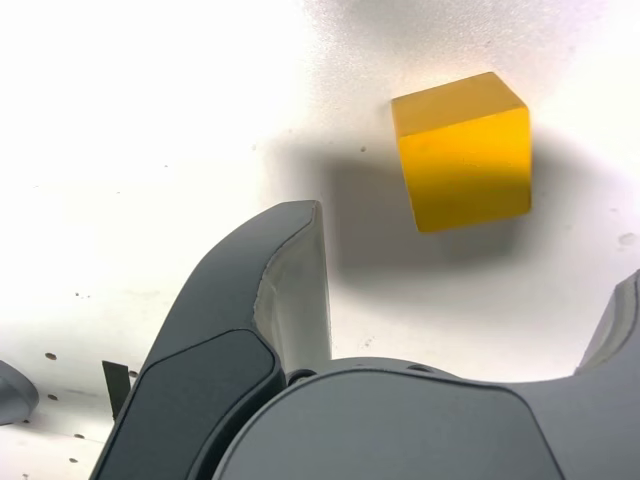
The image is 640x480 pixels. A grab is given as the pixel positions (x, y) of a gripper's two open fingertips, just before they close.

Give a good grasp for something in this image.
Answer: [[374, 161], [537, 120]]

